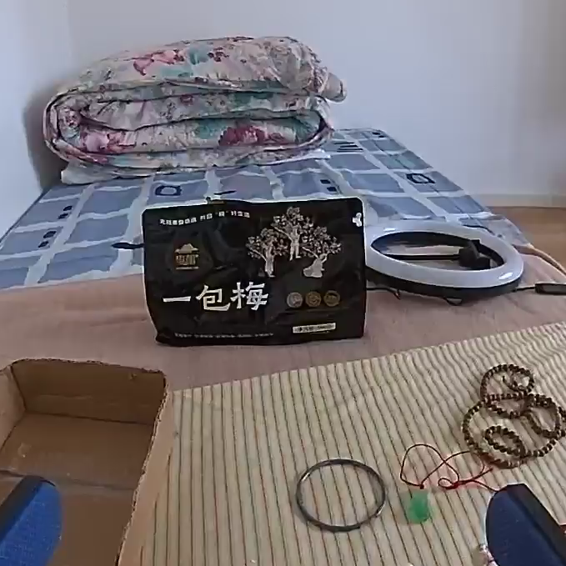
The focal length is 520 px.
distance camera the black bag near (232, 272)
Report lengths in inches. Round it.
21 in.
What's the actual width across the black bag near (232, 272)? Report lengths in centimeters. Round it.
15 cm.
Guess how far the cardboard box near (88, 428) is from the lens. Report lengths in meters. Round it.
0.45 m.
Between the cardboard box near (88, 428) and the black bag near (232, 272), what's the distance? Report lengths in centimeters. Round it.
22 cm.
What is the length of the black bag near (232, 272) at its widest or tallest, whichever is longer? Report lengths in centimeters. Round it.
23 cm.
